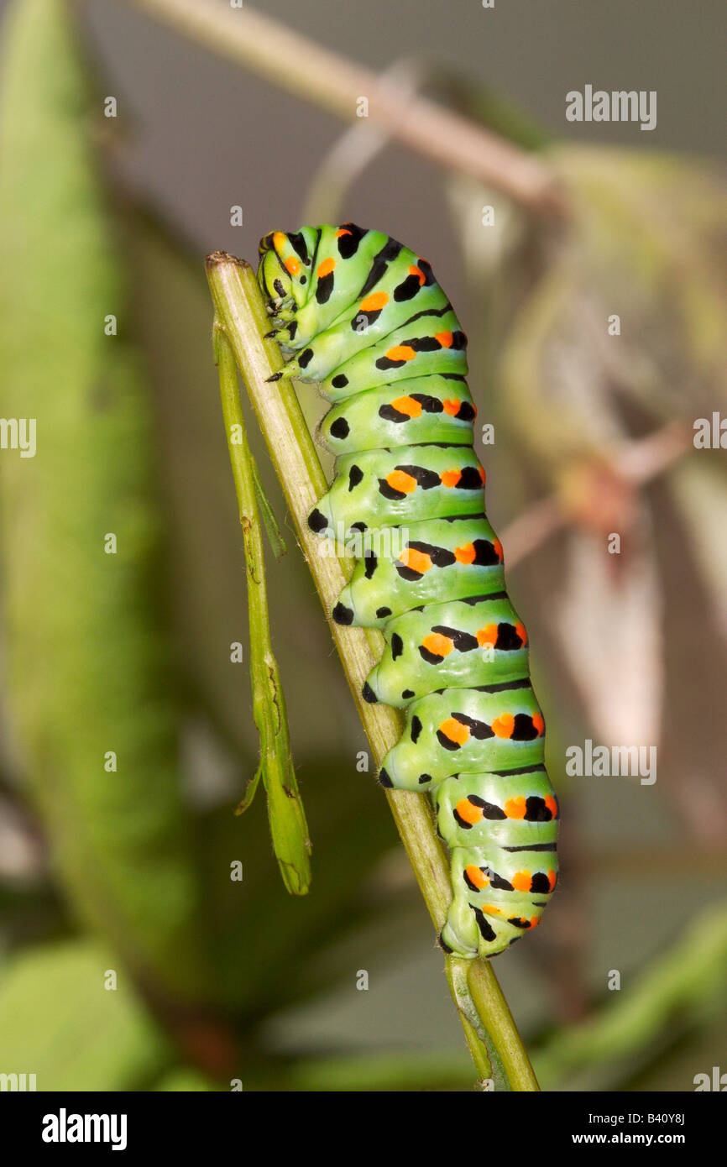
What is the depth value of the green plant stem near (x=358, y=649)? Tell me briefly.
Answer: 9.0 cm, roughly.
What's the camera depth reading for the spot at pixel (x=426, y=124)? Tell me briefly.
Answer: Looks like 13.4 cm.
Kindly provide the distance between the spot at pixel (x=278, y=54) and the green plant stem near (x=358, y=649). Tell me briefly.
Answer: They're about 6.4 cm apart.
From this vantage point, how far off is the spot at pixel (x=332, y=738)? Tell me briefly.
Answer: Its depth is about 13.5 cm.
